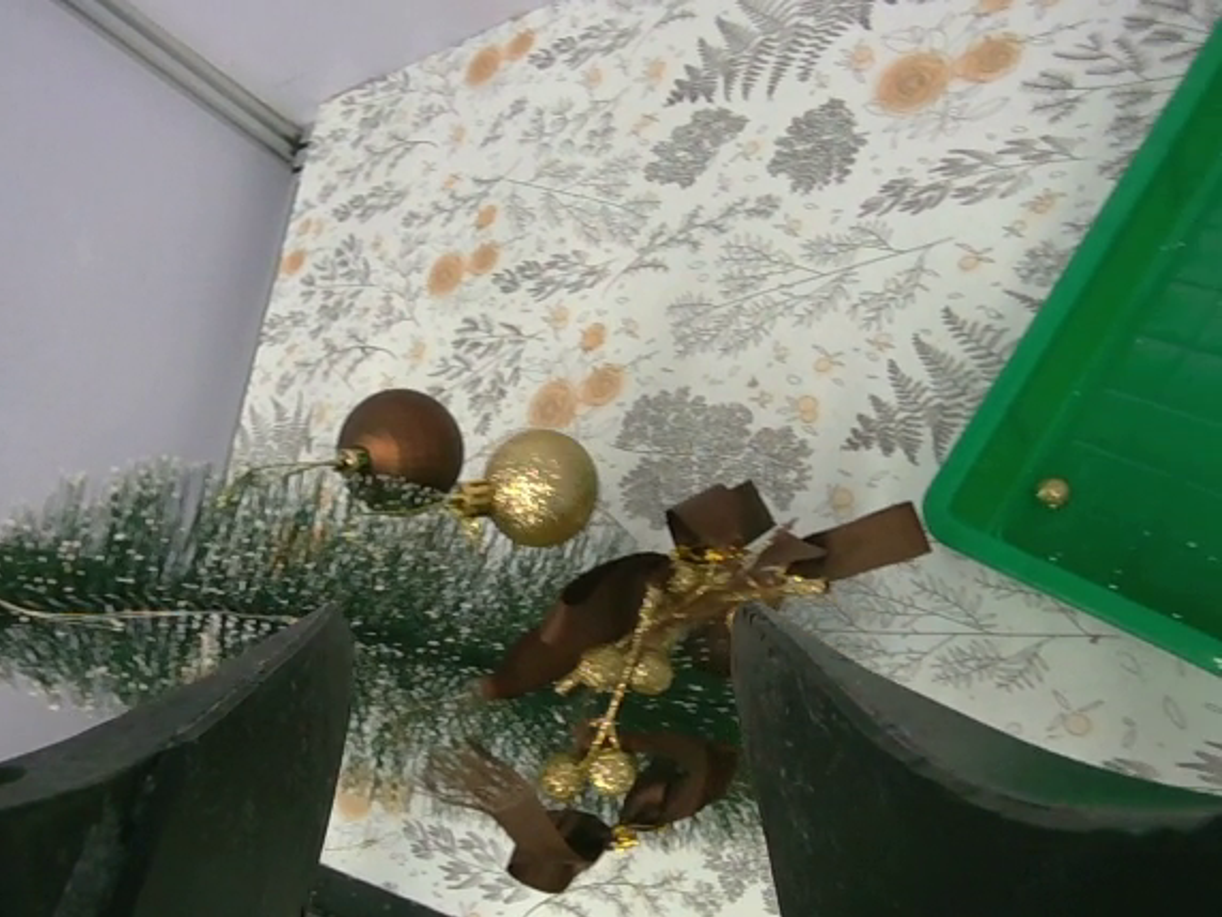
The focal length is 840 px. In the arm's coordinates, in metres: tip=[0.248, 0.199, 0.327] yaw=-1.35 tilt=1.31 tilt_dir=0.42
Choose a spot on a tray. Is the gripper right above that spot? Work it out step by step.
Tray: at (1105, 405)
Spot straight below the gripper: (952, 762)
Error right in the image ~ 0.093 m
Error up in the image ~ 0.151 m
Image right, in the arm's axes = (cos(yaw), sin(yaw)) = (cos(-1.35), sin(-1.35)) = (0.219, -0.976)
Image up, in the arm's axes = (-sin(yaw), cos(yaw)) = (0.976, 0.219)
Move = error right * image right + error up * image up = 0.093 * (0.219, -0.976) + 0.151 * (0.976, 0.219) = (0.168, -0.058) m
Target = tip + move = (0.248, 0.199) + (0.168, -0.058) = (0.416, 0.141) m
Length of the move = sqrt(0.168**2 + (-0.058)**2) = 0.178 m
Lined up (within 0.02 m)? 0.178 >= 0.02, so no
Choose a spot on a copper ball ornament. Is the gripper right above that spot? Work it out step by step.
Copper ball ornament: at (398, 447)
Spot straight below the gripper: (952, 762)
Error right in the image ~ -0.093 m
Error up in the image ~ 0.084 m
Image right, in the arm's axes = (cos(yaw), sin(yaw)) = (cos(-1.35), sin(-1.35)) = (0.219, -0.976)
Image up, in the arm's axes = (-sin(yaw), cos(yaw)) = (0.976, 0.219)
Move = error right * image right + error up * image up = -0.093 * (0.219, -0.976) + 0.084 * (0.976, 0.219) = (0.062, 0.109) m
Target = tip + move = (0.248, 0.199) + (0.062, 0.109) = (0.310, 0.308) m
Length of the move = sqrt(0.062**2 + 0.109**2) = 0.125 m
Lined up (within 0.02 m)? 0.125 >= 0.02, so no
